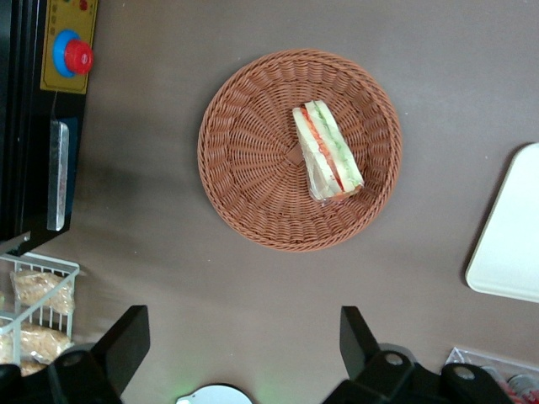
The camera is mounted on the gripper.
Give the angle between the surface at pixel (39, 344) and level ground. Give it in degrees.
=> 4
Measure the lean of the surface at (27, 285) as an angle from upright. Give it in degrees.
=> 81
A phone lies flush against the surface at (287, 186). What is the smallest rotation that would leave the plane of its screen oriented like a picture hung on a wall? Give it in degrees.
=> 88
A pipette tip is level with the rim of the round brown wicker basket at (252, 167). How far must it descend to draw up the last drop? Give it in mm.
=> 43
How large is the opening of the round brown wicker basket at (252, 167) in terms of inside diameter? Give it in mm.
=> 274
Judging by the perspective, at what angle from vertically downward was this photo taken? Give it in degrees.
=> 18
